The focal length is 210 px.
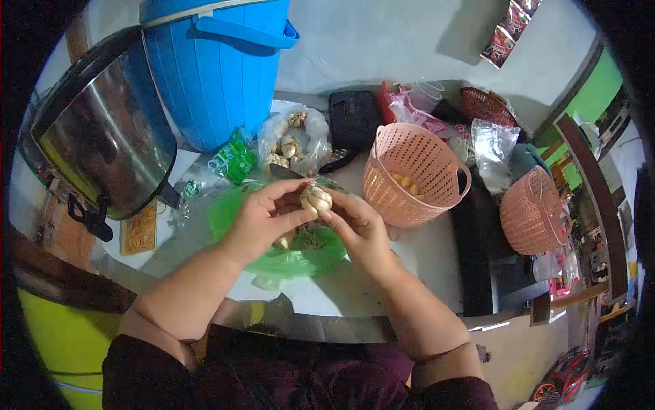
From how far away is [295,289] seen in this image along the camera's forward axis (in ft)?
1.033

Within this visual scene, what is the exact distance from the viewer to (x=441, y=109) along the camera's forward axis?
41.0 cm

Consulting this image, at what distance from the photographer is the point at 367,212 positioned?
0.269 meters

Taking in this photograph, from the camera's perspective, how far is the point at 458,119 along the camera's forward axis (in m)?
0.402

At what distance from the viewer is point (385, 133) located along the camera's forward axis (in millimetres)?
361

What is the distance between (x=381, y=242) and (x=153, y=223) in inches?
15.55

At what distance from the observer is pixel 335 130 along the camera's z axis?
0.453 metres

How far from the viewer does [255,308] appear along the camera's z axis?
29.7 cm

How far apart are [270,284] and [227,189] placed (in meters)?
0.196

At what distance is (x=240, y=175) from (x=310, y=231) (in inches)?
6.89

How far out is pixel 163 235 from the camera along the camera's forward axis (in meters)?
0.304

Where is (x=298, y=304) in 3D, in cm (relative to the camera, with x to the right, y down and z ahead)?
(-5.0, 14.0, 30.6)

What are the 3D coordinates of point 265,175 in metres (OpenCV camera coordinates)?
(-0.118, -0.071, 0.364)

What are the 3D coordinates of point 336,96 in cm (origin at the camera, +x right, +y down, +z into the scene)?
(1.6, -29.2, 46.0)

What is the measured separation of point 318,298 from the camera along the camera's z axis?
1.032 ft
